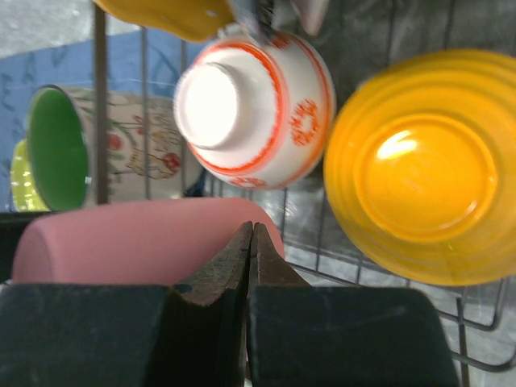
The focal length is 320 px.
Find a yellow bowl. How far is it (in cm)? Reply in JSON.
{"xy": [420, 161], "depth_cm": 13.7}
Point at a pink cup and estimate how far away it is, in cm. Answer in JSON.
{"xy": [155, 242], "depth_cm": 12.3}
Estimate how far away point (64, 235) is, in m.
0.11
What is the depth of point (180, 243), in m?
0.13
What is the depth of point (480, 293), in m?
0.19
